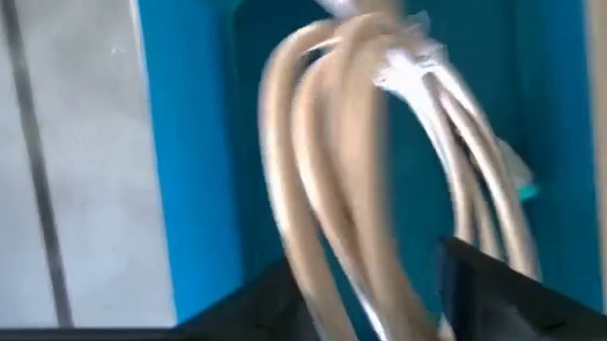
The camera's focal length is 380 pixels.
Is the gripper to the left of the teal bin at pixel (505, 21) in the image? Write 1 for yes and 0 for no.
1
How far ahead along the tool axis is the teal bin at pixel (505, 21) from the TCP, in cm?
11.2
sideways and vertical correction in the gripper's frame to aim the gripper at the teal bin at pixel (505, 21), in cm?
6.7 right, 7.2 up
